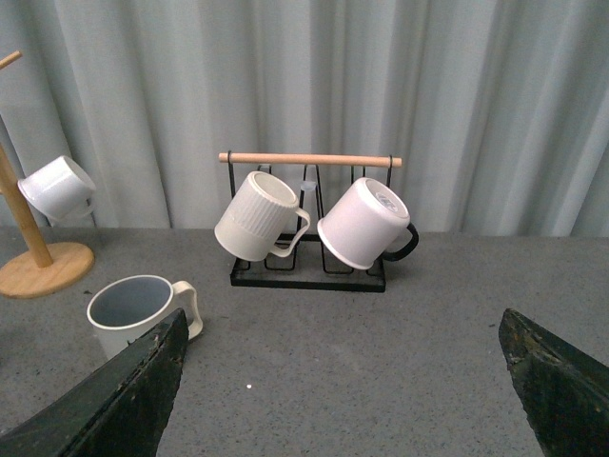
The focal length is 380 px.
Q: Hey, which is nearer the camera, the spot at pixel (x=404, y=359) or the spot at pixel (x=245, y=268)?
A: the spot at pixel (x=404, y=359)
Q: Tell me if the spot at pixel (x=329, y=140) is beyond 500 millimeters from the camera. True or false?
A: true
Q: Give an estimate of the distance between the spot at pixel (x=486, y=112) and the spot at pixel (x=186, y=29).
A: approximately 484 millimeters
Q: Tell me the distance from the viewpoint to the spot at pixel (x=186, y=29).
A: approximately 532 millimeters
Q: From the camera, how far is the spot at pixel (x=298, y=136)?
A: approximately 619 millimeters
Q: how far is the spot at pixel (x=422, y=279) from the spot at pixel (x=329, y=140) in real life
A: approximately 277 millimeters
